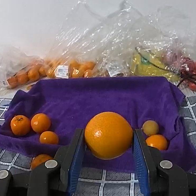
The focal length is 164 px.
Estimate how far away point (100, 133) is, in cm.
10.4
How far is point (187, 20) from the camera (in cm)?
31.2
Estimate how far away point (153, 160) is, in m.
0.079
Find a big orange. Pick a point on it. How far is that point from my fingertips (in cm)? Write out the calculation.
Where the fingertips would meet: pixel (109, 136), depth ≈ 12.9 cm
Big orange: pixel (109, 135), depth ≈ 10.3 cm
Ahead = object depth - fingertip depth = 10.3 - 12.9 = -2.6 cm
Right of the fingertips ≈ -0.1 cm
Down from the fingertips ≈ -0.8 cm
Distance = √(ahead² + right² + down²) = √((-2.6)² + (-0.1)² + (-0.8)²) = 2.7 cm
